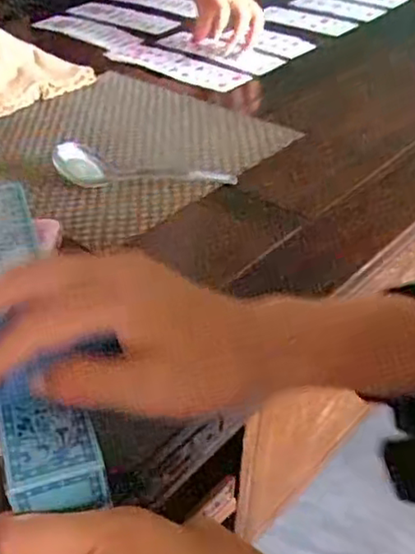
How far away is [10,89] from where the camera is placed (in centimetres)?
73.3

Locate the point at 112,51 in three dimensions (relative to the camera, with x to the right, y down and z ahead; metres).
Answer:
(-0.137, -0.309, 0.884)

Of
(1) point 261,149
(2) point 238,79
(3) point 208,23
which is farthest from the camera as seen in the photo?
(3) point 208,23

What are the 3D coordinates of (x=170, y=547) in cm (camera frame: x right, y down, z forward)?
(-1.5, 10.3, 22.9)

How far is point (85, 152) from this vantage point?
1.938 ft

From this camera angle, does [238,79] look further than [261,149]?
Yes

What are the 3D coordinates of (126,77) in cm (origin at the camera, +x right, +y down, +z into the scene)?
(-10.7, -24.7, 80.1)

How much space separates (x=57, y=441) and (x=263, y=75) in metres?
0.654

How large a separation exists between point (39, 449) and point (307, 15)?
899mm

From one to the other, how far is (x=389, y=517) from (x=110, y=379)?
959 millimetres

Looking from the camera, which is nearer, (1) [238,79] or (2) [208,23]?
(1) [238,79]

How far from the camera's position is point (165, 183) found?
592 millimetres

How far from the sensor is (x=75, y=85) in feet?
2.529

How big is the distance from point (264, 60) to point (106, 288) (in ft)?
2.145

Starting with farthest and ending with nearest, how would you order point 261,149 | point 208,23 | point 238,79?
point 208,23, point 238,79, point 261,149

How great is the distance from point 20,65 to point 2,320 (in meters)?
0.603

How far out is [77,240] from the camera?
52.9 cm

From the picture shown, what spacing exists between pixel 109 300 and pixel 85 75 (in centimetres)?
59.1

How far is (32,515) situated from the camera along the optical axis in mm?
234

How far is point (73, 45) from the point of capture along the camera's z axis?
2.926 feet

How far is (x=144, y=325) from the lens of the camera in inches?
9.84

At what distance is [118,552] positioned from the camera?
0.228 meters
